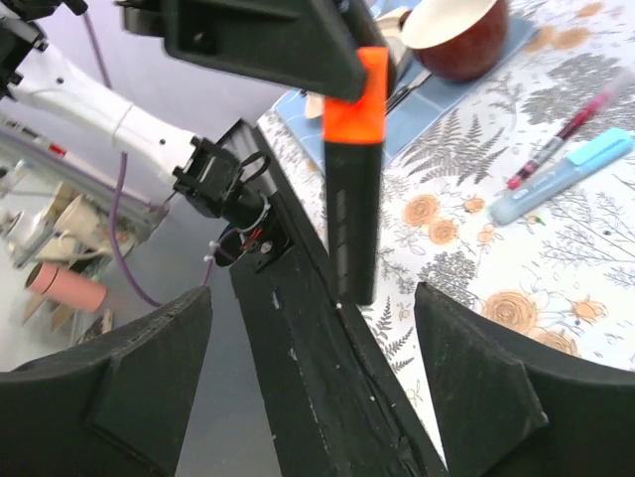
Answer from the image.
From this camera angle, which side of the bright orange cap at (x=349, y=123) should you search to find the mug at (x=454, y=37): left or right? Right.
Going sideways from the right border of the picture to the mug, would the path cross the bright orange cap at (x=349, y=123)'s horizontal position? No.
Would the bright orange cap at (x=349, y=123) take up more of the picture if it were relocated to the mug's position? No.
If the bright orange cap at (x=349, y=123) gets picked up only if it is not farther from the camera than the mug, does the bright orange cap at (x=349, y=123) get picked up? Yes.
